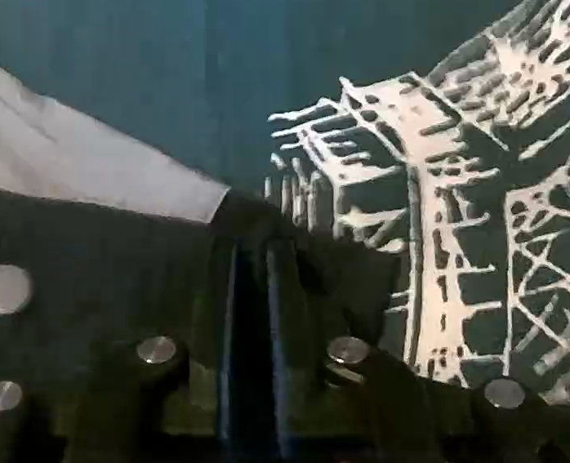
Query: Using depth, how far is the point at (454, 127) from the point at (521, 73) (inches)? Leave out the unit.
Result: 0.8
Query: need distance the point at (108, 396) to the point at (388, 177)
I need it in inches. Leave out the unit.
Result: 3.1
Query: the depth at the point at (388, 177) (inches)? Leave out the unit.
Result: 4.6
